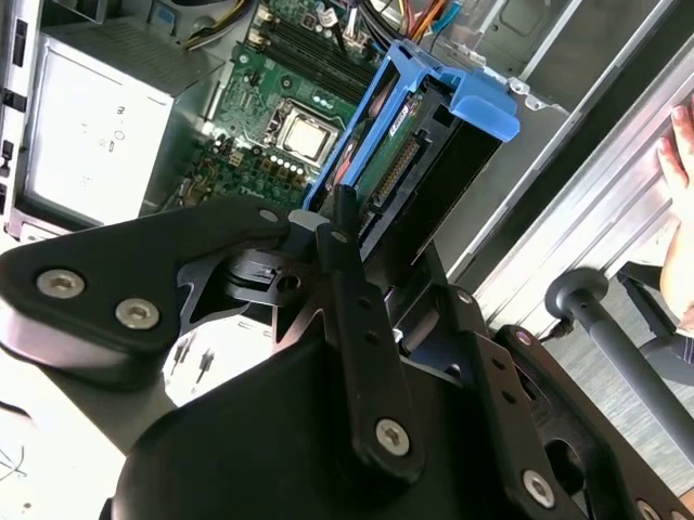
Identify the one closer to the camera: the disk at <401, 151> or point <41, 170>. -> The disk at <401, 151>.
how far is it the disk at <401, 151> to point <432, 176> -> 0.012 meters.
Work out how far point <420, 29> is from the camera's viewpoint. -> 0.329 meters.
